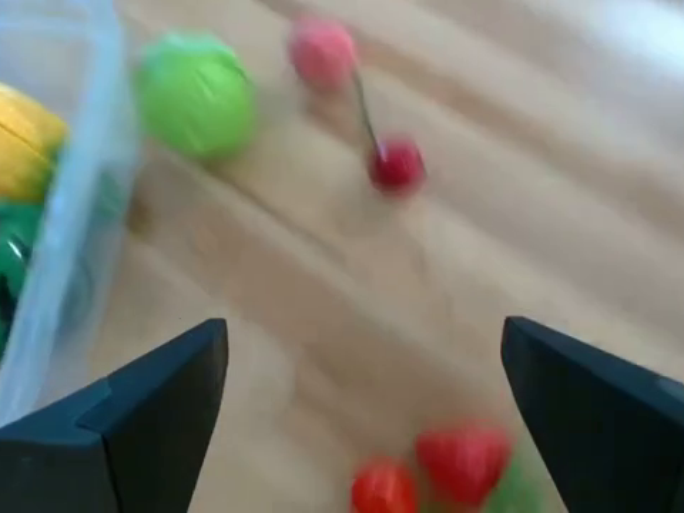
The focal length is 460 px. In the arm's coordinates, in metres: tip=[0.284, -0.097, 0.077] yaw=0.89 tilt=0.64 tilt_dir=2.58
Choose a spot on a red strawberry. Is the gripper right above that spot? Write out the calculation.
Red strawberry: at (463, 459)
Spot straight below the gripper: (370, 360)
Error right in the image: about 0.033 m
Error up in the image: about -0.036 m
Image right, in the arm's axes = (cos(yaw), sin(yaw)) = (cos(0.89), sin(0.89)) = (0.629, 0.777)
Image up, in the arm's axes = (-sin(yaw), cos(yaw)) = (-0.777, 0.629)
Move = error right * image right + error up * image up = 0.033 * (0.629, 0.777) + (-0.036) * (-0.777, 0.629) = (0.049, 0.003) m
Target = tip + move = (0.284, -0.097) + (0.049, 0.003) = (0.333, -0.094) m
Distance to move = sqrt(0.049^2 + 0.003^2) = 0.049 m
Lined up (within 0.02 m)? 0.049 >= 0.02, so no
